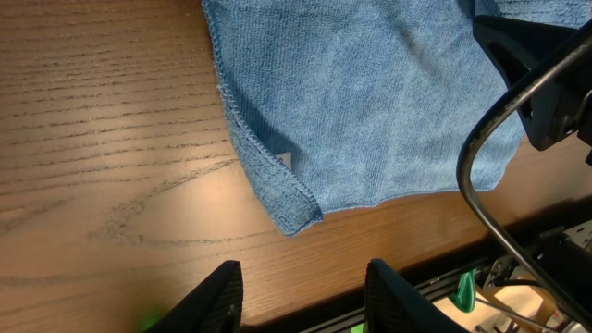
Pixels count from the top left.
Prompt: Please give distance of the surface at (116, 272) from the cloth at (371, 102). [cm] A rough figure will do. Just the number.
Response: 22

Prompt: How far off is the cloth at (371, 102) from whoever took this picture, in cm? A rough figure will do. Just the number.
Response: 21

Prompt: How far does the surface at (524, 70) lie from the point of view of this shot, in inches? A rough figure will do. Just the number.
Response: 6

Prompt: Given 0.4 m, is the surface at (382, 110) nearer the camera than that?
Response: Yes.

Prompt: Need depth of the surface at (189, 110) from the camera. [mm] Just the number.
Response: 174

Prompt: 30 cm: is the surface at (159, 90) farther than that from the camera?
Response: No.

